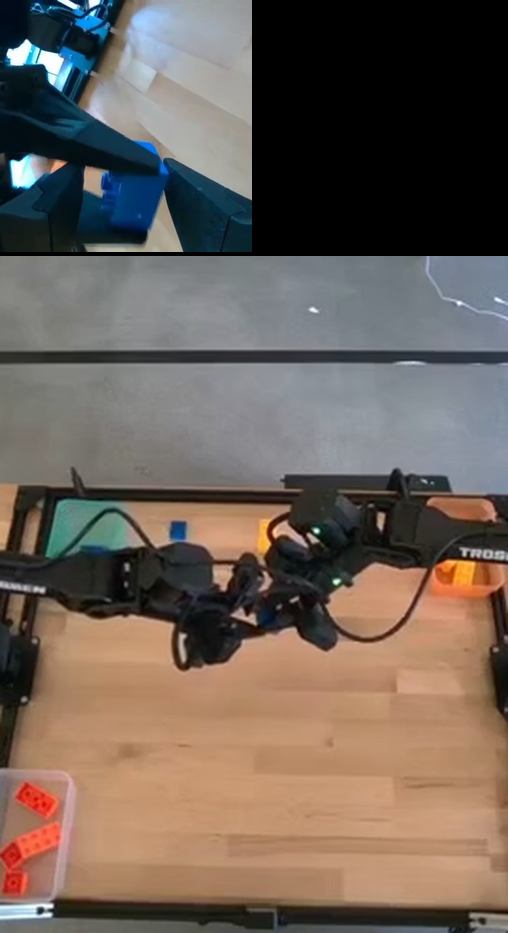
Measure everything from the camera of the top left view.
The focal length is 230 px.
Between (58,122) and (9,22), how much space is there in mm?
67

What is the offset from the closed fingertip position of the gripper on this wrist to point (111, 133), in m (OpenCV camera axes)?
(-0.006, -0.017, -0.006)

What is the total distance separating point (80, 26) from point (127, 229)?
51.1 cm

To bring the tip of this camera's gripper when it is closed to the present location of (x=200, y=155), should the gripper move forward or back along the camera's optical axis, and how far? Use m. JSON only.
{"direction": "forward", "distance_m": 0.219}

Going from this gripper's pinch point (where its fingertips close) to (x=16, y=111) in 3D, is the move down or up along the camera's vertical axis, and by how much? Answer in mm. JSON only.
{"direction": "up", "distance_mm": 26}

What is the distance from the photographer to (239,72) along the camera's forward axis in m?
0.310

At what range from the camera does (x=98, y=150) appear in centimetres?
9.3

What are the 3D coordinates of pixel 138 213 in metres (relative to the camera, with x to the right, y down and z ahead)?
(0.006, 0.043, 0.111)

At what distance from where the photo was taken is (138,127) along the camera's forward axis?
0.426m

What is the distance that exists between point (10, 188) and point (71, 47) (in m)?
0.434

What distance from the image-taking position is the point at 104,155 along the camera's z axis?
9.4 cm

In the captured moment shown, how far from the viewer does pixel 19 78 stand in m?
0.106

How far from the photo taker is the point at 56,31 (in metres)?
0.451

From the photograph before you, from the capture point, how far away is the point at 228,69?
0.321 metres

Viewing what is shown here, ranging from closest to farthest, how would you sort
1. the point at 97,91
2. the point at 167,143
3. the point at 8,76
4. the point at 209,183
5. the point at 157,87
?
the point at 209,183 → the point at 8,76 → the point at 167,143 → the point at 157,87 → the point at 97,91

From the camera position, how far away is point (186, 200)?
8.2 centimetres

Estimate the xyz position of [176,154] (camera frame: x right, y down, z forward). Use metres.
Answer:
(0.076, 0.044, 0.358)

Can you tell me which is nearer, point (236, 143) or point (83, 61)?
point (236, 143)

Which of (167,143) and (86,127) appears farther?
(167,143)

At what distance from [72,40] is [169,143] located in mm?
314

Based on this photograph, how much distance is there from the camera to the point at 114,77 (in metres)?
0.505

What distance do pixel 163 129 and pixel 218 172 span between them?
11.1 cm

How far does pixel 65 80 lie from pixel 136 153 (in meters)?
0.564

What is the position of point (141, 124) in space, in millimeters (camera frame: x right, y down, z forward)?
(28, -2, 420)

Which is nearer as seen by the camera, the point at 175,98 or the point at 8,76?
the point at 8,76

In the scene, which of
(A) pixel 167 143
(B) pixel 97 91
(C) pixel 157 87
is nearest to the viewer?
(A) pixel 167 143

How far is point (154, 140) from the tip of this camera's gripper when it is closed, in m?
0.287
